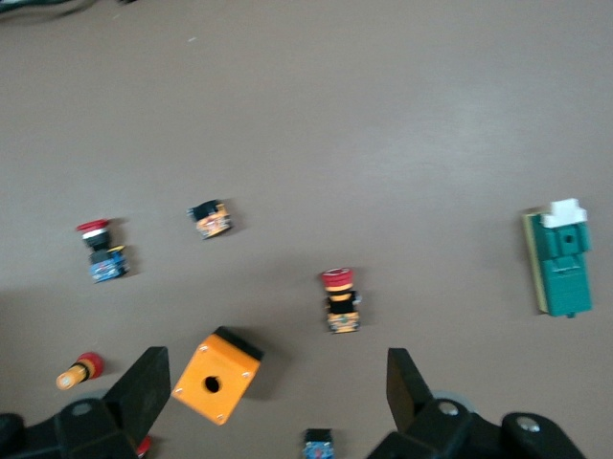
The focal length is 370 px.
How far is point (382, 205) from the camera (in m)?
0.455
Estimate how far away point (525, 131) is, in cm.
42.9
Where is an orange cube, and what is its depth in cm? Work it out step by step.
Location: (215, 375)
Edge pixels: (191, 359), (244, 391)
Span in the image = √((244 - 191)² + (391 - 359)²) = 62 px
Physical span ≈ 7.3 cm
Distance = focal length × physical span / span in the image = 370 × 7.3 / 62 = 43.6 cm
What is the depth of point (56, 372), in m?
0.527
